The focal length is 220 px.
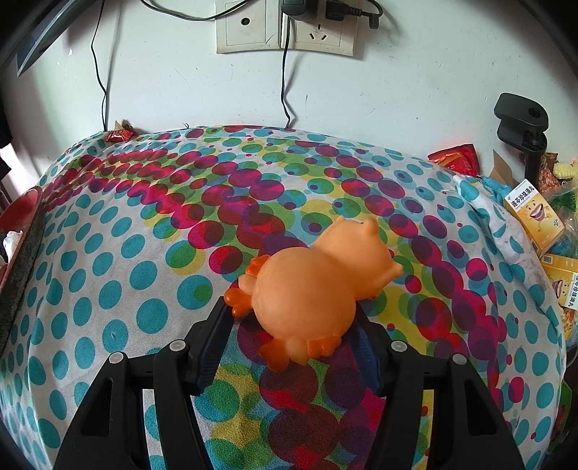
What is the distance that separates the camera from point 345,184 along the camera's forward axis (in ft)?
0.669

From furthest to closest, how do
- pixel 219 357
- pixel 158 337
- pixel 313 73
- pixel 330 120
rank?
pixel 330 120 → pixel 313 73 → pixel 158 337 → pixel 219 357

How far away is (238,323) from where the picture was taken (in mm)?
120

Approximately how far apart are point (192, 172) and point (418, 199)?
23.7 centimetres

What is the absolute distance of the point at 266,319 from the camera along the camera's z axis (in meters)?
0.090

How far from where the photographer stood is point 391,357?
0.223 ft

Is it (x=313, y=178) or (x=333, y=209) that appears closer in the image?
(x=333, y=209)

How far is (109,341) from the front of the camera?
0.102 metres

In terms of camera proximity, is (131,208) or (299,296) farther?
(131,208)

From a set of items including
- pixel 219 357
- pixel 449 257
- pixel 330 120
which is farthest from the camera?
pixel 330 120

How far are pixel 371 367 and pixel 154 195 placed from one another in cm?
22.7

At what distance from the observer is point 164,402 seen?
4.5 cm

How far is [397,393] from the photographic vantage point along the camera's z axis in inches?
1.97

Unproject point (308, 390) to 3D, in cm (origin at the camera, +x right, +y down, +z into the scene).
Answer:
(1.1, 7.5, 9.7)

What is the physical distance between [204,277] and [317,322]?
0.087 meters

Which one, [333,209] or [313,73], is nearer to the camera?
[333,209]

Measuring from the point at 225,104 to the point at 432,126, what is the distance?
0.943ft

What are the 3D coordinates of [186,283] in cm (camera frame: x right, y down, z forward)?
(-6.7, 2.5, 13.5)

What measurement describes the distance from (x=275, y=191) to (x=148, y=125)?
1.001 ft

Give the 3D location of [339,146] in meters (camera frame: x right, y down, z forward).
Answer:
(0.063, -0.123, 0.252)

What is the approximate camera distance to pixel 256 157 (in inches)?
9.02

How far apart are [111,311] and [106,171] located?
23.4 cm

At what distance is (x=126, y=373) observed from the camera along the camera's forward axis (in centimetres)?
5.3
